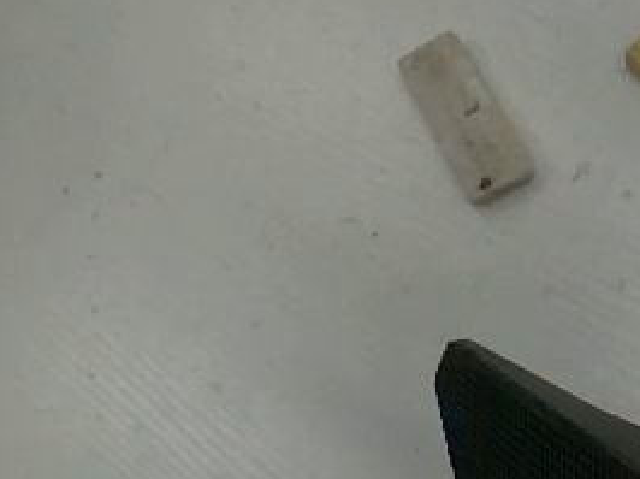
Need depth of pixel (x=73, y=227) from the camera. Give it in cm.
The distance from the camera to pixel (x=73, y=227) is 35.4 cm.
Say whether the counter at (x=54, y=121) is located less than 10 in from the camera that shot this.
No
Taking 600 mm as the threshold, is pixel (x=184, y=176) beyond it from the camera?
No
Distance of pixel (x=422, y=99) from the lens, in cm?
Pixel (x=422, y=99) has a depth from the camera of 31.0 cm.
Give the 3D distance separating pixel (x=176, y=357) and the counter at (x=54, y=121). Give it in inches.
From pixel (x=176, y=357) to the counter at (x=54, y=121) it is 4.4 in.
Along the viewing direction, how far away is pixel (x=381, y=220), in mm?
From where the picture was taken, pixel (x=381, y=220) is about 317 mm away.
